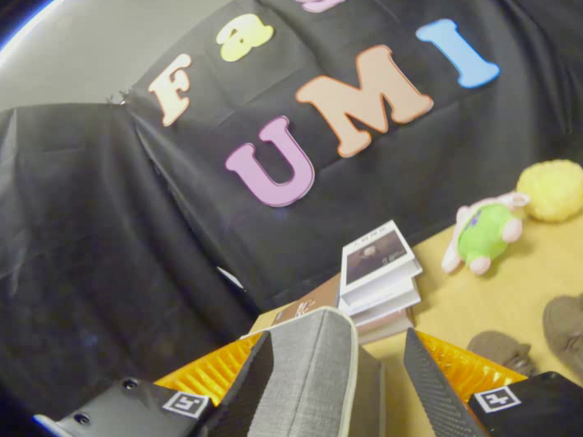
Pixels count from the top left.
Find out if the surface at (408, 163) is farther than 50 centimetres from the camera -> yes
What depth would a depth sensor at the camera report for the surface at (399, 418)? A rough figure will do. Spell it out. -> twenty-seven centimetres
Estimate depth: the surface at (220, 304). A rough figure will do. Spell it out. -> one hundred two centimetres
